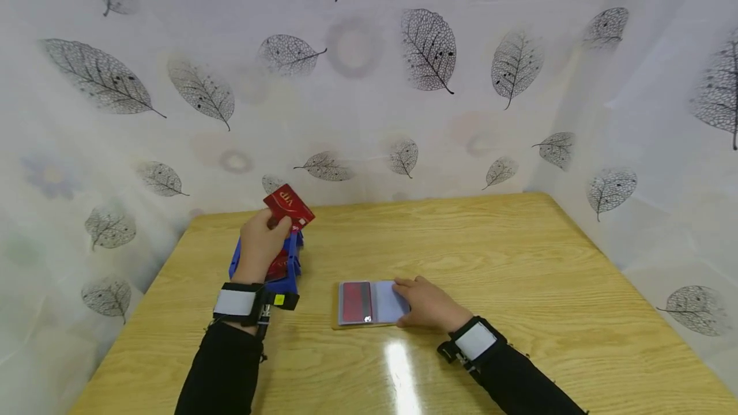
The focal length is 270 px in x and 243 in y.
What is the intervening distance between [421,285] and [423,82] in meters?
0.43

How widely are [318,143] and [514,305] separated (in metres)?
0.54

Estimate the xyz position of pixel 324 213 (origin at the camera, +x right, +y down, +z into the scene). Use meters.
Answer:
(-0.123, 0.018, 0.741)

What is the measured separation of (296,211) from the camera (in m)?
0.47

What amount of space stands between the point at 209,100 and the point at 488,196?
0.71 meters

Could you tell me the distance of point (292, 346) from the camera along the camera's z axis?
475mm

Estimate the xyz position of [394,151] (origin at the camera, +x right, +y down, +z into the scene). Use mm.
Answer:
(59, -145, 636)

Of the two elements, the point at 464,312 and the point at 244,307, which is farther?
the point at 464,312

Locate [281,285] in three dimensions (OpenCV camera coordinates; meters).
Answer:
(-0.172, 0.168, 0.529)

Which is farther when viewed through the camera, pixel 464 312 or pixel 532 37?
pixel 532 37

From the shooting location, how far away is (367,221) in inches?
27.98

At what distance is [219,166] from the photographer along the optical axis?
640mm

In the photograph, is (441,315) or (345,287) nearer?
(441,315)

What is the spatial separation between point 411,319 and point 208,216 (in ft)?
1.96

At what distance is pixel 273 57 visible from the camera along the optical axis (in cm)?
47.0

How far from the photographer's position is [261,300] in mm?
384

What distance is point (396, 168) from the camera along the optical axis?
675 millimetres

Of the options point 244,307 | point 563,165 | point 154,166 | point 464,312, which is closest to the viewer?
point 244,307

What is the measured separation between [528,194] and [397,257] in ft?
1.46

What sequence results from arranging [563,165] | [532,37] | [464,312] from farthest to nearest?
1. [563,165]
2. [532,37]
3. [464,312]

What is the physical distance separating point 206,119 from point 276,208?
0.29 metres

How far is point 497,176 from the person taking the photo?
2.357 ft

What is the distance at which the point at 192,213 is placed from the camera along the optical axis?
2.378ft
